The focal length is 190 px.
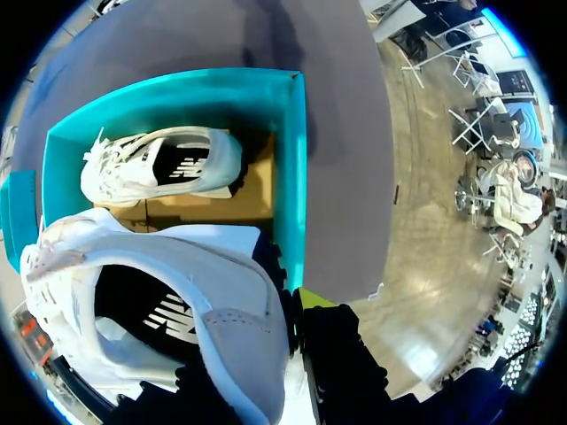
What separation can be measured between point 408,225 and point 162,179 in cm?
162.9

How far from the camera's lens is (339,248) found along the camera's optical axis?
1.046 feet

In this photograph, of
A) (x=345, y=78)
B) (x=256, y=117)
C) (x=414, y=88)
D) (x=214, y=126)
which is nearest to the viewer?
(x=256, y=117)

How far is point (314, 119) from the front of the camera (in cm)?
27.6

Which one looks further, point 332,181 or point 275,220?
point 332,181

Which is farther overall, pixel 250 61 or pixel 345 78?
pixel 345 78

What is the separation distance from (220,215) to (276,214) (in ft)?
0.29

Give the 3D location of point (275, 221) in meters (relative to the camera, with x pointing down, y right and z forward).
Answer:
(0.007, -0.010, 0.269)

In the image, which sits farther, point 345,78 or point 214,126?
point 345,78

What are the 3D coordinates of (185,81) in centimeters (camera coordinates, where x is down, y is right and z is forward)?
(-12.4, -8.9, 12.2)

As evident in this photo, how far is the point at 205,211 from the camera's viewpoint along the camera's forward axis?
267mm

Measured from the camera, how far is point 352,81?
0.27 m

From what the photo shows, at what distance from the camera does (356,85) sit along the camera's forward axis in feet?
0.91

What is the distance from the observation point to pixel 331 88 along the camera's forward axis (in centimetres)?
27.1

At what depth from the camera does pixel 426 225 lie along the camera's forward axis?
52.82 inches

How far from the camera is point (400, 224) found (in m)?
1.28

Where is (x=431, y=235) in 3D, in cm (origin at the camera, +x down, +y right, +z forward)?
(18.6, 143.0, 137.8)

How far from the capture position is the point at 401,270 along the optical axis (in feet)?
4.49

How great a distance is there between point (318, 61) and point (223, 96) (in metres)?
0.23

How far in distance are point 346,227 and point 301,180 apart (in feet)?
0.66

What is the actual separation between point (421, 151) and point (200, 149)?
1700mm

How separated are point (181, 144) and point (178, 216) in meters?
0.11

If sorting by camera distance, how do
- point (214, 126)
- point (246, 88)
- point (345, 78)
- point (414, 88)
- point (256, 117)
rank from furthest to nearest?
point (414, 88) > point (345, 78) > point (214, 126) > point (256, 117) > point (246, 88)
